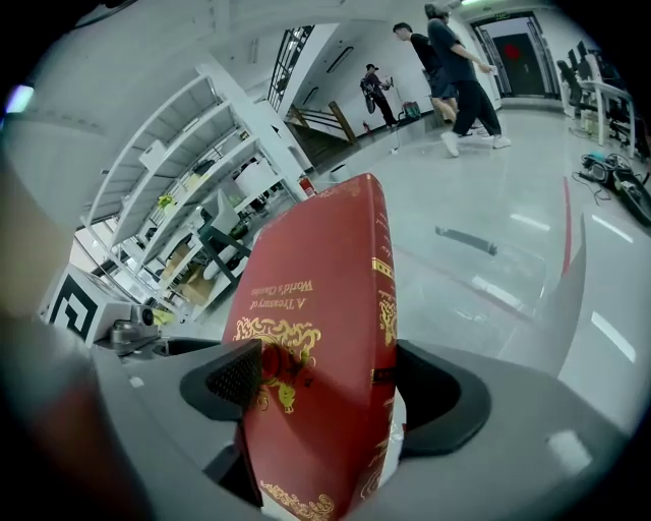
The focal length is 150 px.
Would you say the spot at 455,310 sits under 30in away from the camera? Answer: Yes
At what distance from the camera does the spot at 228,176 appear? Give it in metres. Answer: ~1.565m
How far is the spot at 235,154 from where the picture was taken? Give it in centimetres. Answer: ~103.9cm
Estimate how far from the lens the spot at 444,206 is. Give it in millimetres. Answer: ~759mm
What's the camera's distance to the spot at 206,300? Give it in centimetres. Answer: ~143.2cm
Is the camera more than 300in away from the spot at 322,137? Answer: No
